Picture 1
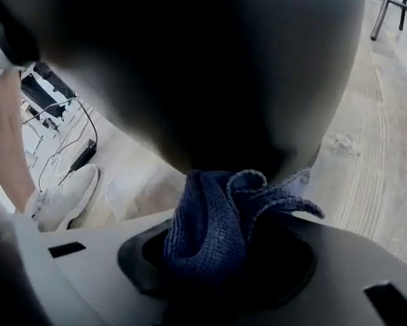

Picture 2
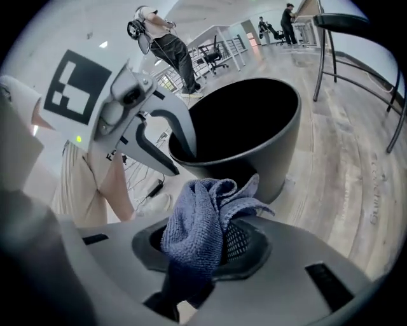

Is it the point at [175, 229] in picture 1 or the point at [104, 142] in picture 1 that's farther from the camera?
The more distant is the point at [104, 142] in picture 1.
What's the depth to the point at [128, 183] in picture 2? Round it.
92 cm from the camera.
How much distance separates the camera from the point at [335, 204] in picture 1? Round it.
Approximately 11 cm.
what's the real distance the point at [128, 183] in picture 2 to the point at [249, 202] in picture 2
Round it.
About 125 cm apart.
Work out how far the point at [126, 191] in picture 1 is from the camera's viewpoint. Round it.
Depth: 25 cm.
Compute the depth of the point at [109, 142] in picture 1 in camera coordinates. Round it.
The point at [109, 142] in picture 1 sits about 37 cm away.
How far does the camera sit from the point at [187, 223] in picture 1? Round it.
8 cm from the camera.
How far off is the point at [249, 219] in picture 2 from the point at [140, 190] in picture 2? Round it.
Around 82 cm.
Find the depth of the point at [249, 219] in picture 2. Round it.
Roughly 6 cm.
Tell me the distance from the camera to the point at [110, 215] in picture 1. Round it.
The point at [110, 215] in picture 1 sits about 24 cm away.
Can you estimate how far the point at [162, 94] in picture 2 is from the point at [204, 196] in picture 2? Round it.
Around 12 cm.
